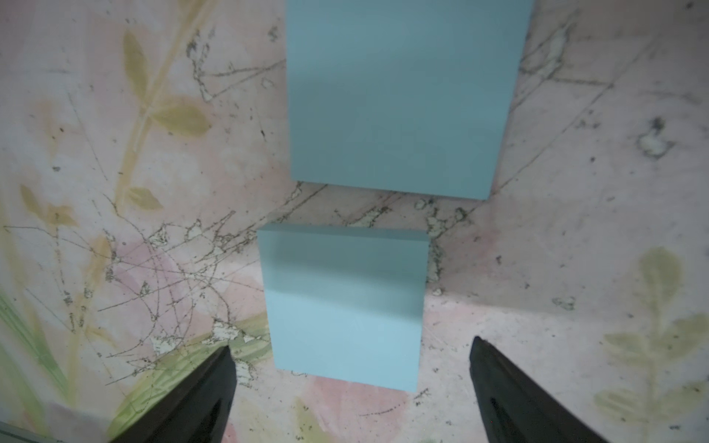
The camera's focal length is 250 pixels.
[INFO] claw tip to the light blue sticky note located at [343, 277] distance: 3.1 centimetres
